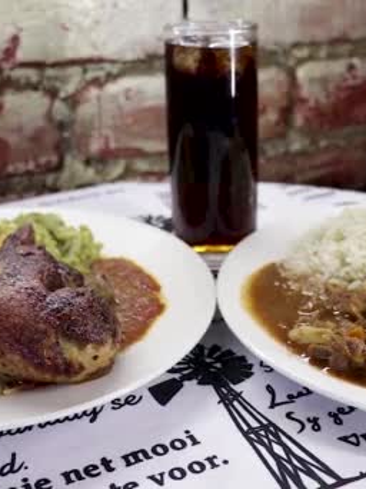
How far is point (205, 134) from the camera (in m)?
0.655
